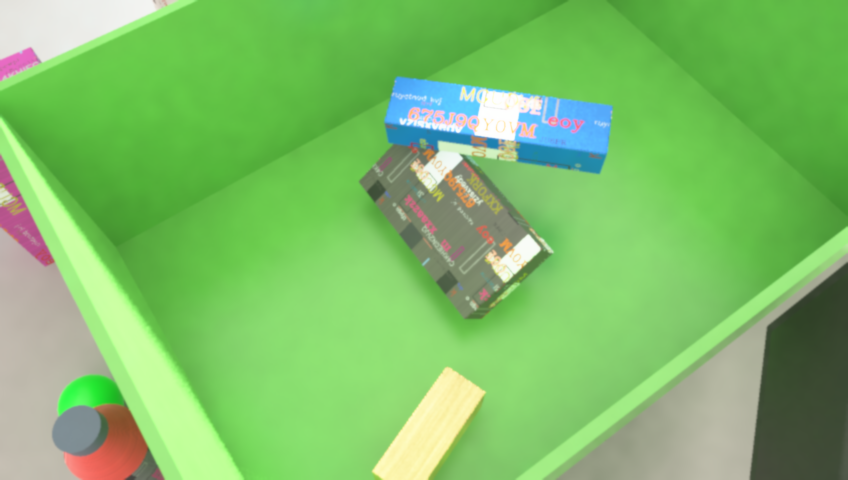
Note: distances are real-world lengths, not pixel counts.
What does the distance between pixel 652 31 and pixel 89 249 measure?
599 mm

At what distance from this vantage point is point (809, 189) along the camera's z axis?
0.679m

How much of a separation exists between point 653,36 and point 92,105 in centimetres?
56.6

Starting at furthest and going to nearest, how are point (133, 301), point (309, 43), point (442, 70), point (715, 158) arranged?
point (442, 70), point (715, 158), point (309, 43), point (133, 301)

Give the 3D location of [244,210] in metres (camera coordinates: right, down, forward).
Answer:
(-0.171, -0.028, 0.667)

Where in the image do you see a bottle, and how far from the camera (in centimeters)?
[104, 444], 45.2 centimeters

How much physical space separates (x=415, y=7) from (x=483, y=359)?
325 millimetres

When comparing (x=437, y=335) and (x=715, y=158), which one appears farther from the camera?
(x=715, y=158)

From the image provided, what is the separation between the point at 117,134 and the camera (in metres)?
0.546

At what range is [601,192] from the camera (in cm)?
67.7

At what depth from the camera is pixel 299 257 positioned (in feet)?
2.112

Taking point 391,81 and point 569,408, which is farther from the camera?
point 391,81

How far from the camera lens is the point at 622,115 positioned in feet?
2.361

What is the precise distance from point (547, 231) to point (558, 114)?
0.416 feet

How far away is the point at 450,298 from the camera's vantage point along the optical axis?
1.944ft

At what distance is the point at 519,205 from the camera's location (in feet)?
2.198

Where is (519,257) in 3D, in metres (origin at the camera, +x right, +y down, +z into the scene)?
(0.078, 0.014, 0.568)

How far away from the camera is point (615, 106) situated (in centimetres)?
72.5
